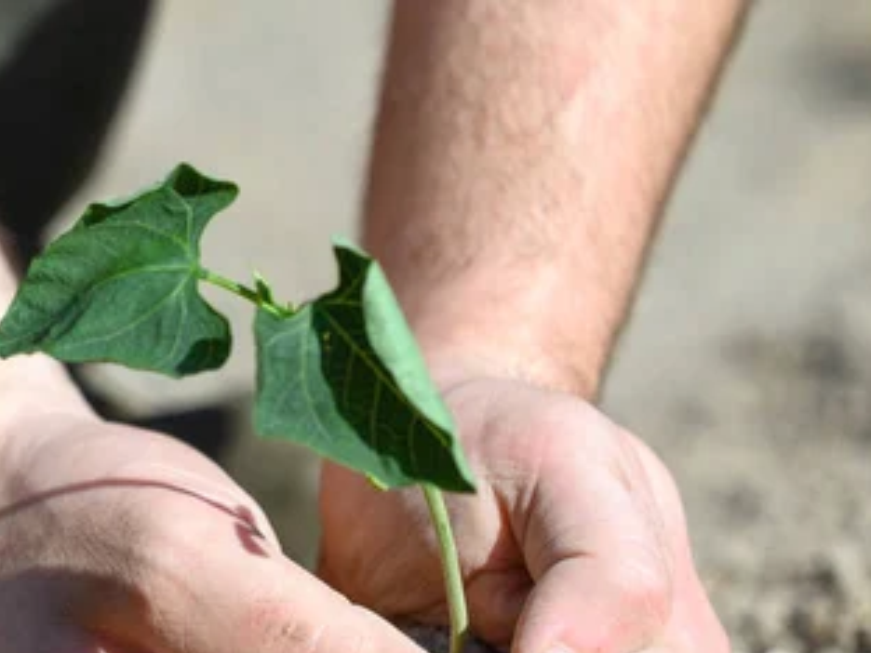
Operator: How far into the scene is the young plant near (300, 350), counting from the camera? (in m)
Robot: 0.63 metres
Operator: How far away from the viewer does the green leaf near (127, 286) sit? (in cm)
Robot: 65 centimetres
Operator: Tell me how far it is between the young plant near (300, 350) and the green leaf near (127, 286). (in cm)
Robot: 5 centimetres
